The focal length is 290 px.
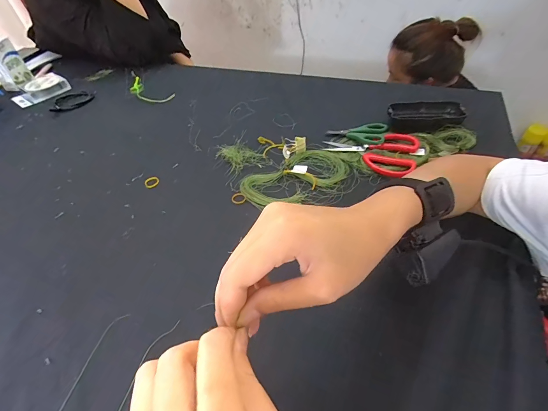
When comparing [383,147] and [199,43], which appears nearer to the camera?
[383,147]

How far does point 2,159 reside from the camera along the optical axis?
51.0cm

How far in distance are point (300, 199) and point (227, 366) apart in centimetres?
28.0

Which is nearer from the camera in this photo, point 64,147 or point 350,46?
point 64,147

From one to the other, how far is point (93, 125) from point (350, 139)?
1.584 ft

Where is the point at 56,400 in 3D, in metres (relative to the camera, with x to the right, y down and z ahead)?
(-0.192, 0.172, 0.260)

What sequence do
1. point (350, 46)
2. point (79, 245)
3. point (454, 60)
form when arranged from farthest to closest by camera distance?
point (350, 46)
point (454, 60)
point (79, 245)

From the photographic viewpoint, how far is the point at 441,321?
1.001ft

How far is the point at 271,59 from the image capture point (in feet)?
4.315

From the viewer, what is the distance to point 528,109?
1.189 m

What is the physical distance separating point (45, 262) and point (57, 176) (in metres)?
0.184

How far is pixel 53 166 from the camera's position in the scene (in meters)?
0.497

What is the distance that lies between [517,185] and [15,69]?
101.1cm

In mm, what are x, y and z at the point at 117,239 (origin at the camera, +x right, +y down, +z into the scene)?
(-200, 44, 376)

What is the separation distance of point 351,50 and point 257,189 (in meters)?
1.131

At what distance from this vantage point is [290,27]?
46.31 inches

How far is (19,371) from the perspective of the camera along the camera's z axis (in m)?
0.276

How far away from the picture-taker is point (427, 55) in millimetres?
811

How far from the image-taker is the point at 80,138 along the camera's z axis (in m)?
0.543

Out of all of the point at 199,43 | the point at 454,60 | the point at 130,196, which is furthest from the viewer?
the point at 199,43

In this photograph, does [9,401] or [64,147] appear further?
[64,147]

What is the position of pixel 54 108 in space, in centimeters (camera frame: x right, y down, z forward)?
(-46.8, -20.7, 62.8)

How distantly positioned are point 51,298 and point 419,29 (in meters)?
0.951
